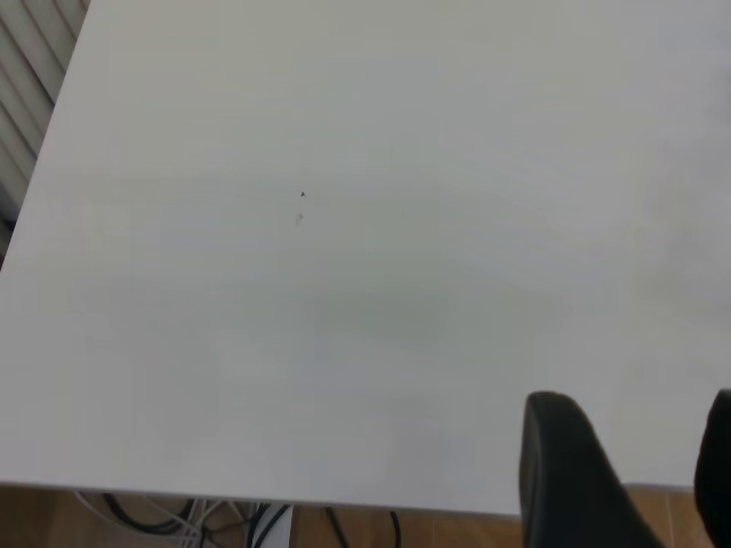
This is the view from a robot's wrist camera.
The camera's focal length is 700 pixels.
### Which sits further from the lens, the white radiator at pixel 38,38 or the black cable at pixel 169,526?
the black cable

